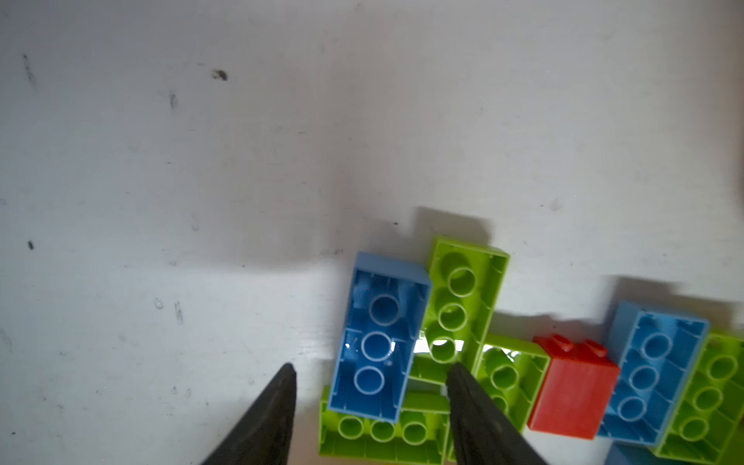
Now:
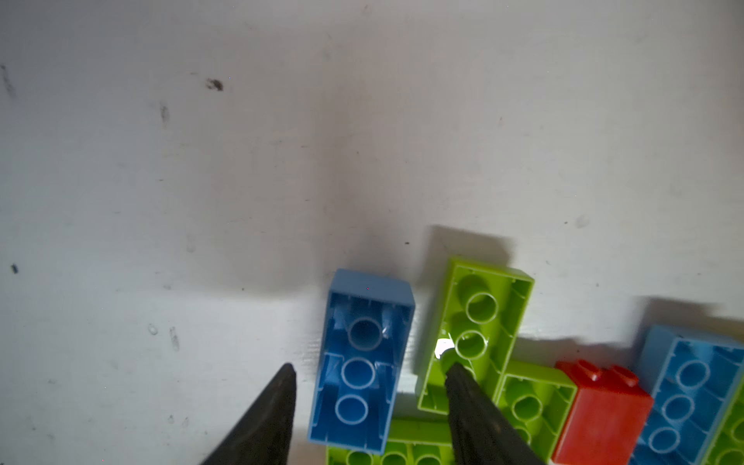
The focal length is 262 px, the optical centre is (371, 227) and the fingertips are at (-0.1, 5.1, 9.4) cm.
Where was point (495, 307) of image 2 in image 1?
[474, 281]
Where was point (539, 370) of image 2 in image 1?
[517, 343]
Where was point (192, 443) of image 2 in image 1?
[194, 413]
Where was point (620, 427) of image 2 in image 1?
[591, 396]
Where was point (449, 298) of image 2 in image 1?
[431, 272]
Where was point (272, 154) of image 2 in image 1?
[272, 140]
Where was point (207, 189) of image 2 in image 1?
[211, 172]
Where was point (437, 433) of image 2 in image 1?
[422, 402]
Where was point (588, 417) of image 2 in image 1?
[561, 386]
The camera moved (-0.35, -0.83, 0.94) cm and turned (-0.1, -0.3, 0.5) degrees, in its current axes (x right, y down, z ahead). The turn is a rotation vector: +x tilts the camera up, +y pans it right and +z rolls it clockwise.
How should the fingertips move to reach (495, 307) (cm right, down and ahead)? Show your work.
Match in image 1: (474, 281)
Lens distortion: small
Without the rotation = (474, 281) rotated by (0.1, 0.3, -0.5) degrees = (476, 280)
Parallax in y = 280 − 307 = -27 px
Pixels from centre = 280 − 227 = 53 px
Depth = (focal length × move down − pixels from centre × move ahead) / parallax = (262 × (-0.83) − 53 × 0.94) / (-27) = (-217.46 − 49.82) / (-27) = -267.28 / (-27) = 9.9 cm
Right of the camera ≈ 4.7 cm
Down from the camera ≈ 2.8 cm
Offset = (right, down, depth) − fingertips = (4.7, 2.8, 9.9) − (-0.1, 5.1, 9.4) = (4.8, -2.3, 0.5) cm
Between the fingers? no
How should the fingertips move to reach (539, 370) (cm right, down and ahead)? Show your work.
Match in image 1: (517, 343)
Lens distortion: small
Without the rotation = (517, 343) rotated by (0.1, 0.3, -0.5) degrees = (520, 342)
Parallax in y = 342 − 370 = -28 px
Pixels from centre = 342 − 227 = 115 px
Depth = (focal length × move down − pixels from centre × move ahead) / parallax = (262 × (-0.83) − 115 × 0.94) / (-28) = (-217.46 − 108.1) / (-28) = -325.56 / (-28) = 11.6 cm
Right of the camera ≈ 7.5 cm
Down from the camera ≈ 6.0 cm
Offset = (right, down, depth) − fingertips = (7.5, 6.0, 11.6) − (-0.1, 5.1, 9.4) = (7.6, 0.9, 2.2) cm
Between the fingers? no
